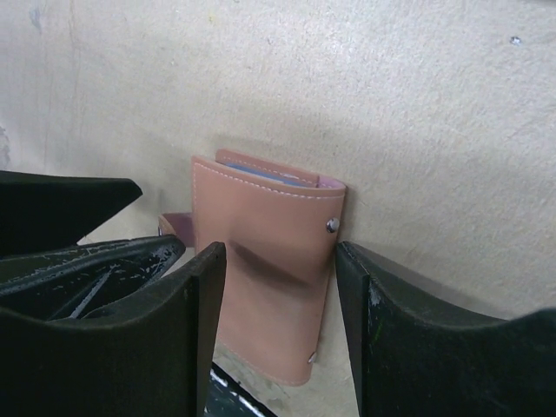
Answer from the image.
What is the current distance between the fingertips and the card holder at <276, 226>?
1.2 cm
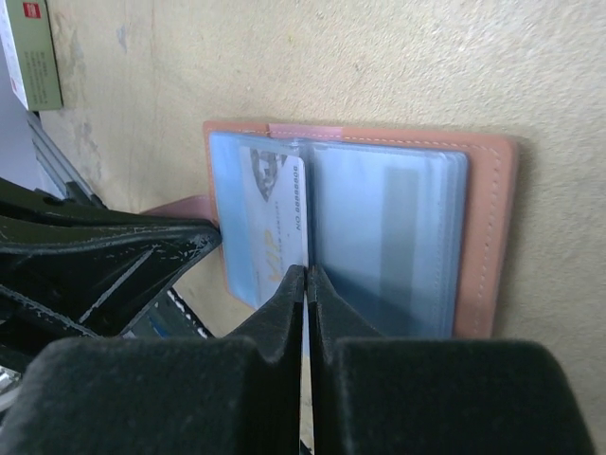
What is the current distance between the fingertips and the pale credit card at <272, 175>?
4.2 cm
